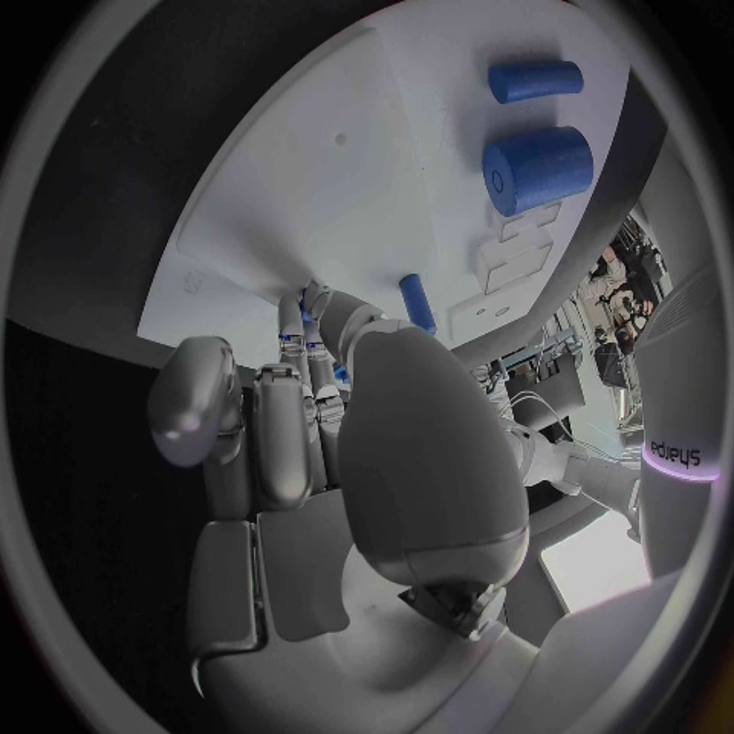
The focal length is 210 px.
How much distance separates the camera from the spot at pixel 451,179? Looks like 90 millimeters.
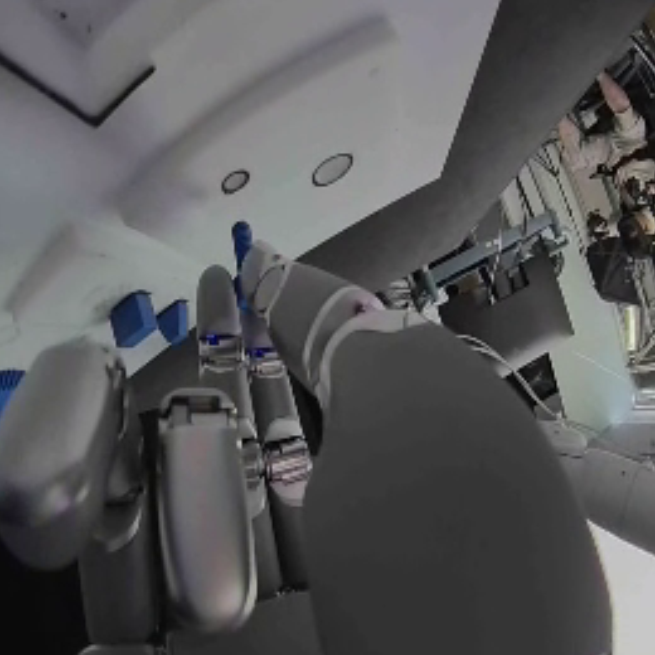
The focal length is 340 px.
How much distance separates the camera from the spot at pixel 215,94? Looks like 98 millimeters.
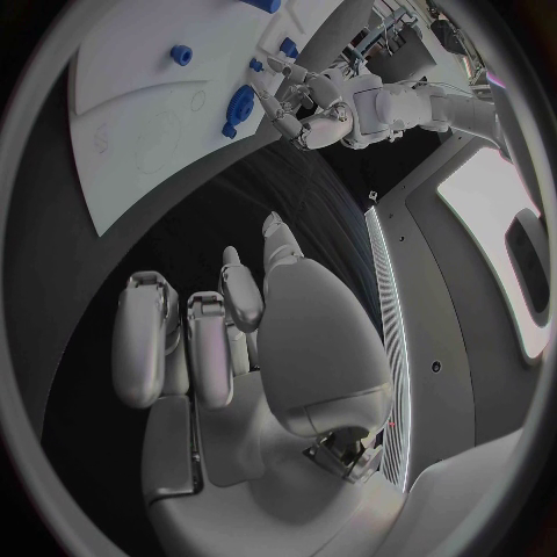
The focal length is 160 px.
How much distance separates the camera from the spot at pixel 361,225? Looks like 2227 millimeters.
